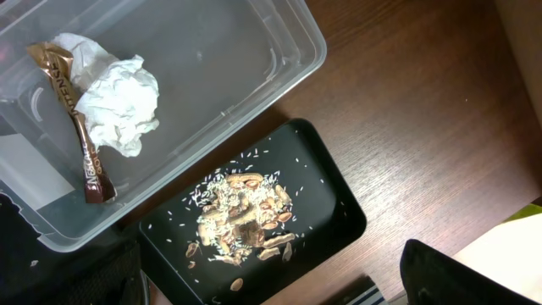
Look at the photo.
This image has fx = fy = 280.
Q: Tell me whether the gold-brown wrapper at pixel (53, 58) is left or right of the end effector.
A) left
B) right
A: A
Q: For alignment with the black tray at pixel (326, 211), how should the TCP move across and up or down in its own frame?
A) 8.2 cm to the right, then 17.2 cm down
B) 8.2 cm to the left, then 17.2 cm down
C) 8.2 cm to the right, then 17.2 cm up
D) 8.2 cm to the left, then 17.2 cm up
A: A
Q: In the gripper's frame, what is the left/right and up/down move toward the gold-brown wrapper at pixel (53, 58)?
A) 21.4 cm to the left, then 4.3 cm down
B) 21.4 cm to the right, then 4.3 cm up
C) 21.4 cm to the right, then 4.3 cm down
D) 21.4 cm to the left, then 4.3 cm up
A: D
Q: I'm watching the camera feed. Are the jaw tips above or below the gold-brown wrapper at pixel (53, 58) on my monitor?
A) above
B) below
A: B
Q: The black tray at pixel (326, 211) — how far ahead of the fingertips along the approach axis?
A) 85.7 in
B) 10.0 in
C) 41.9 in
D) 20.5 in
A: B
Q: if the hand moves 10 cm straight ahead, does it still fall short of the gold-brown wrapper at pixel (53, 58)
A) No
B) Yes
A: B
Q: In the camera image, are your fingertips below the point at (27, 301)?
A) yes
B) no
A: B
